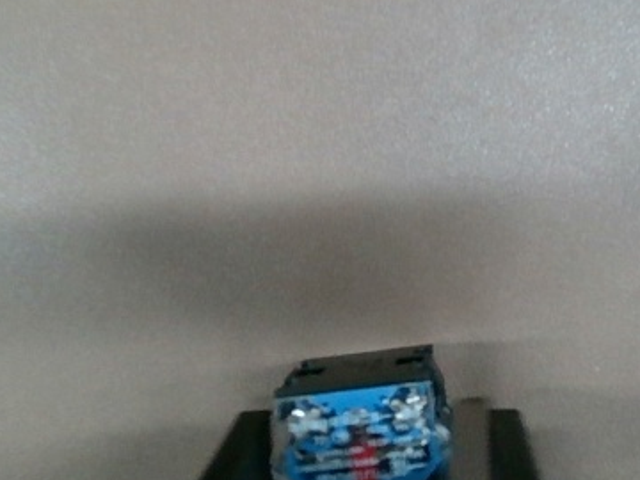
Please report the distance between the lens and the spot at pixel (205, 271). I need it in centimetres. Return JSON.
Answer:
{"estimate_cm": 16.8}
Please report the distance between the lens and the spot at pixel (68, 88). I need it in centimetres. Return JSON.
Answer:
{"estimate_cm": 16.9}
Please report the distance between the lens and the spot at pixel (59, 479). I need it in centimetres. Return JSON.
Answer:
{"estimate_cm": 18.1}
